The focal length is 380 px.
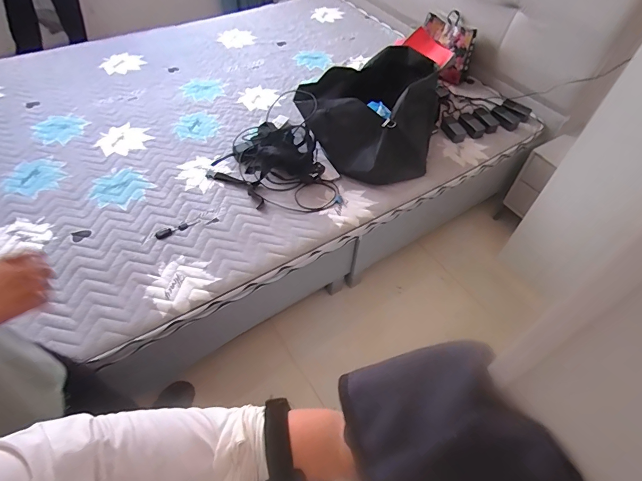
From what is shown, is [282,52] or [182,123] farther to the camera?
[282,52]

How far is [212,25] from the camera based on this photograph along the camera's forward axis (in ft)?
7.30

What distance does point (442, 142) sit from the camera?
164.8 cm

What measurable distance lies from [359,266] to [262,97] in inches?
36.96

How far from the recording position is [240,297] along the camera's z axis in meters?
1.18

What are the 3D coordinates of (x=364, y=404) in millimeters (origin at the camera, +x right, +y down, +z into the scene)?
(34, 127, 292)

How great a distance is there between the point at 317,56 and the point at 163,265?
4.924 feet

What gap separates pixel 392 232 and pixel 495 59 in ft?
3.29

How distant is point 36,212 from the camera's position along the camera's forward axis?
130.2 cm

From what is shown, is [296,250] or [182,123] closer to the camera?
[296,250]

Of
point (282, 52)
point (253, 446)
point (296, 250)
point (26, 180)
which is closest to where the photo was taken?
point (253, 446)

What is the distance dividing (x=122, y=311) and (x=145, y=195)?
46.5 cm

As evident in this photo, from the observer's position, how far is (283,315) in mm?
1571

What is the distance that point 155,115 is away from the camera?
1693 mm

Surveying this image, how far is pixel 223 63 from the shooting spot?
1994 millimetres

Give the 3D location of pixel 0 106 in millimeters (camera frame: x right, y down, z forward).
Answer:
(-1335, -559, 1626)

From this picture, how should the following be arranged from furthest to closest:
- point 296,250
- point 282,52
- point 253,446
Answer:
point 282,52 → point 296,250 → point 253,446

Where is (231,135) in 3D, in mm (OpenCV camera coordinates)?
(-375, -442, 1616)

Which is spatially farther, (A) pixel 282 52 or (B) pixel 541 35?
(A) pixel 282 52

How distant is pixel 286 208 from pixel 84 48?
1.53 metres

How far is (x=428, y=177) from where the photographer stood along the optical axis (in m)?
1.49

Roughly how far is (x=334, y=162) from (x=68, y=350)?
104.7 cm

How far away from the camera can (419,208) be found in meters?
1.47
